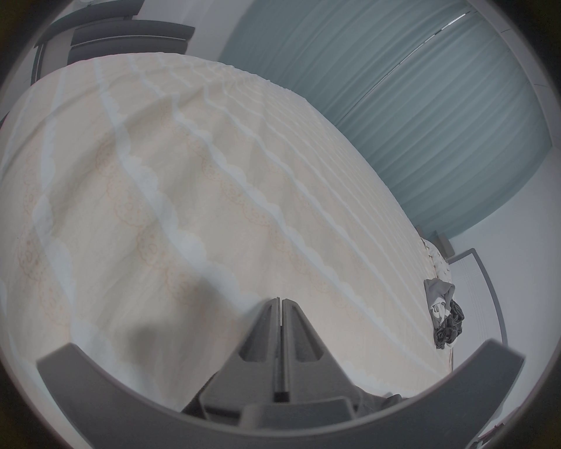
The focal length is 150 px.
The point at x=316, y=214 has a depth from the camera of 19.0 cm.
Going straight from the point at x=167, y=152 to the point at x=275, y=255 covers 12.7 cm.
The photo places the point at x=336, y=231 at a depth of 20.0 cm.
The distance between the lens and the point at x=225, y=337 is 7.2 cm.
Looking through the camera, the point at x=186, y=129 is about 12.8 cm away.
